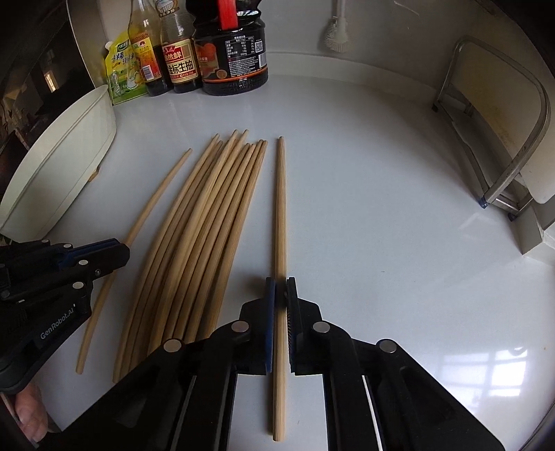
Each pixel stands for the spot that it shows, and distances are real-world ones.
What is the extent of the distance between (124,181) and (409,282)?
279 millimetres

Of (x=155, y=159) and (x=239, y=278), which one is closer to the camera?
(x=239, y=278)

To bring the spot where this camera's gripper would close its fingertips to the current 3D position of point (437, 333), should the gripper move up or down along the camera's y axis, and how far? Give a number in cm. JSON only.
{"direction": "down", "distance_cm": 3.2}

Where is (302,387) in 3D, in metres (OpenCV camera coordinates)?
(0.014, 0.088, 0.101)

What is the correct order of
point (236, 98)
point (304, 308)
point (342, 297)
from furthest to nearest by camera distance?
point (236, 98)
point (342, 297)
point (304, 308)

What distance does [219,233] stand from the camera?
0.142 meters

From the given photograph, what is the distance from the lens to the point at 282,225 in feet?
0.482

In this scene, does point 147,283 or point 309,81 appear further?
point 309,81

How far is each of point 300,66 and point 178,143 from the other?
0.236 meters

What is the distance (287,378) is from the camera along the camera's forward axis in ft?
0.341

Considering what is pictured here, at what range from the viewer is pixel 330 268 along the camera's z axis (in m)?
0.134

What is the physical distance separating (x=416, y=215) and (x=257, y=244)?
5.13 inches

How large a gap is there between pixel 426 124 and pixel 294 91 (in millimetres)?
196

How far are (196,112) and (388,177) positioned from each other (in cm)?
24.3

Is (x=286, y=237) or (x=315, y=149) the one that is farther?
(x=315, y=149)

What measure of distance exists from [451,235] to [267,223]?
15.8cm

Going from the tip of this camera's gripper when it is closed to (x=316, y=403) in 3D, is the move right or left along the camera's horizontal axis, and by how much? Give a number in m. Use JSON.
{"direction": "right", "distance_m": 0.021}

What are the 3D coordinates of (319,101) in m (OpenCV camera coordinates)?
(0.053, -0.174, 0.232)

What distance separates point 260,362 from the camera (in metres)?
0.062

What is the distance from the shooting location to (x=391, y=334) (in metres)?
0.112

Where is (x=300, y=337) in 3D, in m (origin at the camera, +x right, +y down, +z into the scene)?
(0.008, 0.037, 0.072)

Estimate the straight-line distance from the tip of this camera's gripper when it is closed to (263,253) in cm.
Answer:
3.0

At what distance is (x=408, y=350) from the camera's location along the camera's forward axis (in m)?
0.106

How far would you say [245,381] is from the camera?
0.339 feet

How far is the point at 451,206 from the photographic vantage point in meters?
0.155

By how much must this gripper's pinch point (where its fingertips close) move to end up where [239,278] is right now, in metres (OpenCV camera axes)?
(-0.026, -0.010, 0.004)

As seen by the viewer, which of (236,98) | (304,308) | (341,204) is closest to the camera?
(304,308)
